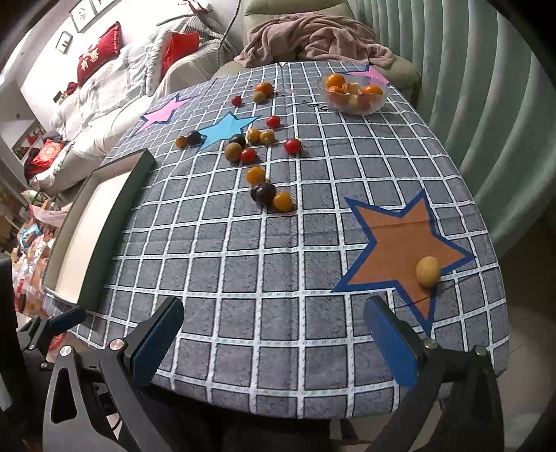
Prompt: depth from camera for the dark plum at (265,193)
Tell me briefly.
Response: Seen from the camera, the dark plum at (265,193) lies at a depth of 221 millimeters.

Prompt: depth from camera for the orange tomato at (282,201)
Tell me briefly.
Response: Seen from the camera, the orange tomato at (282,201) lies at a depth of 217 millimeters.

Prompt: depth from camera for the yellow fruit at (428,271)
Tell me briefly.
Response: Seen from the camera, the yellow fruit at (428,271) lies at a depth of 146 millimeters.

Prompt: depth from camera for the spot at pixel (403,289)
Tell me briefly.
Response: Seen from the camera, the spot at pixel (403,289) lies at a depth of 161 millimeters.

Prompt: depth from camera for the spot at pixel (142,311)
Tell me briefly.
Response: Seen from the camera, the spot at pixel (142,311) lies at a depth of 198 millimeters.

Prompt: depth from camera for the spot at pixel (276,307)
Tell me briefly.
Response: Seen from the camera, the spot at pixel (276,307) lies at a depth of 178 millimeters.

